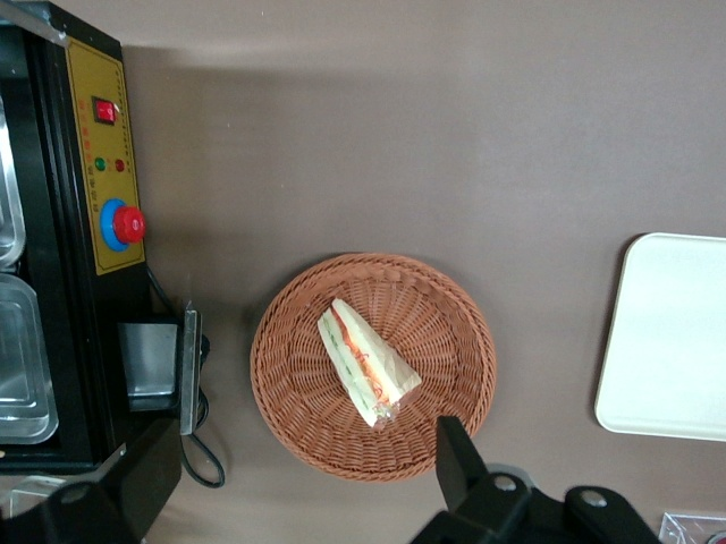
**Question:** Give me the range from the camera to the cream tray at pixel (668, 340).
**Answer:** 56.0 cm from the camera.

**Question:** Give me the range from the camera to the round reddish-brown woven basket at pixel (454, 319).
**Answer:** 53.7 cm from the camera.

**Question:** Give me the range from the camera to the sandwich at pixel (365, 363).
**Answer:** 48.2 cm from the camera.

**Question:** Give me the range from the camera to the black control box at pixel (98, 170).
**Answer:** 45.2 cm from the camera.

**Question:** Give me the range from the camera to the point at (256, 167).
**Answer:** 53.4 cm from the camera.

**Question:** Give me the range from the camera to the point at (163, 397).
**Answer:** 53.9 cm from the camera.

